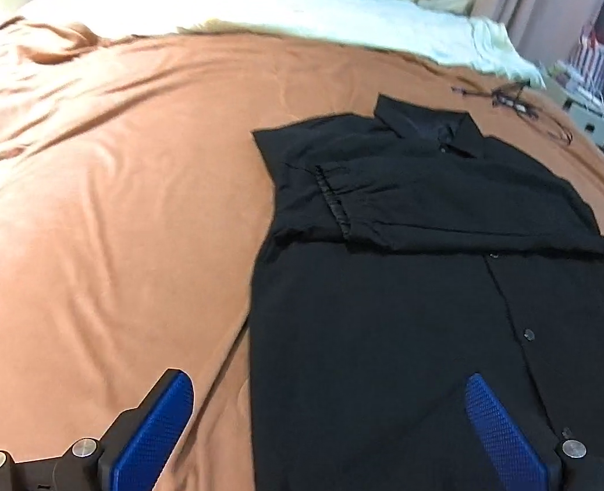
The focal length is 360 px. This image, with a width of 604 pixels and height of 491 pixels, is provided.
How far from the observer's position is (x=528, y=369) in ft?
0.84

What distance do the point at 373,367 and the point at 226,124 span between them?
0.37m

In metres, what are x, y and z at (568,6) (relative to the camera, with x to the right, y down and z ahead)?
(1.202, -1.156, 1.032)

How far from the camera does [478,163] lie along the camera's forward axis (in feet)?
1.48

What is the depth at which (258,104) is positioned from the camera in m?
0.51

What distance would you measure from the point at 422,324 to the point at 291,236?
14.0cm

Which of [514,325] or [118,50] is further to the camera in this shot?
[118,50]

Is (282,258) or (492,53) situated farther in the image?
(492,53)

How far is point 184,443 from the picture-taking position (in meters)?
0.20

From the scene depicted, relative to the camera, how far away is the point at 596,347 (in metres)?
0.28

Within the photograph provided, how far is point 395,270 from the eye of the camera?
1.048 ft

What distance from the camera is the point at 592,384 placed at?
9.57 inches

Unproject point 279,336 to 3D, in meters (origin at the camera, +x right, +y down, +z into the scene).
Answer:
(-0.017, 0.066, 0.255)

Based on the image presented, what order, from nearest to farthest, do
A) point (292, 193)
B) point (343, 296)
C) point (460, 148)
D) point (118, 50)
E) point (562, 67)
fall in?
point (343, 296) → point (292, 193) → point (460, 148) → point (118, 50) → point (562, 67)

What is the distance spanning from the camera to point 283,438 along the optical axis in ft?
0.67

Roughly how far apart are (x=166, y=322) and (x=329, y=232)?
168 mm

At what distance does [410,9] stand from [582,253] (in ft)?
3.52

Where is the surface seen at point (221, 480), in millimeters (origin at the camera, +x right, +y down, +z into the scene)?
(-55, 148, 190)

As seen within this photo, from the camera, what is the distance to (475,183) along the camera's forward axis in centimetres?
42.4

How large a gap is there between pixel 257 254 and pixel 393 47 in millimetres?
714

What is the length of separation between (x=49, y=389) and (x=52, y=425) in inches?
1.11

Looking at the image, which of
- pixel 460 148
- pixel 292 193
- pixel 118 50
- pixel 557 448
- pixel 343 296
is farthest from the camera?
pixel 118 50

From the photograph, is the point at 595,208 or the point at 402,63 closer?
the point at 595,208
